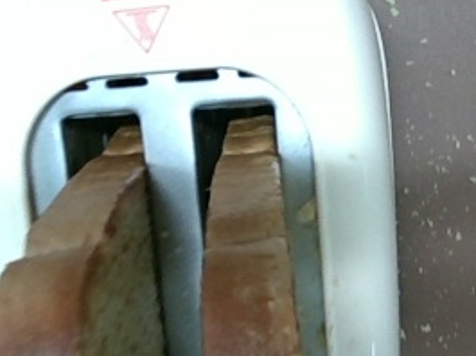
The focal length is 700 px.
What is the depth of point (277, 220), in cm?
16.2
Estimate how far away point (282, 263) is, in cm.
14.6
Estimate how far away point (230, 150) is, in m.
0.21
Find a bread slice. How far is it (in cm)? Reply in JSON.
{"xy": [252, 288], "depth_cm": 13.9}
